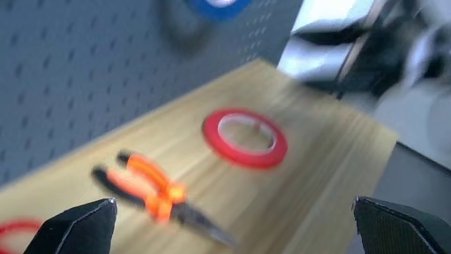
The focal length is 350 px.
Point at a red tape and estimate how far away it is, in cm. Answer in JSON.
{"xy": [261, 159], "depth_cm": 43.7}
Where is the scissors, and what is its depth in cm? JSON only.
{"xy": [163, 200], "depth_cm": 34.6}
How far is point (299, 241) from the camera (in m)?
0.377
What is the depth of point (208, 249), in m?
0.343
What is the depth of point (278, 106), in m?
0.564
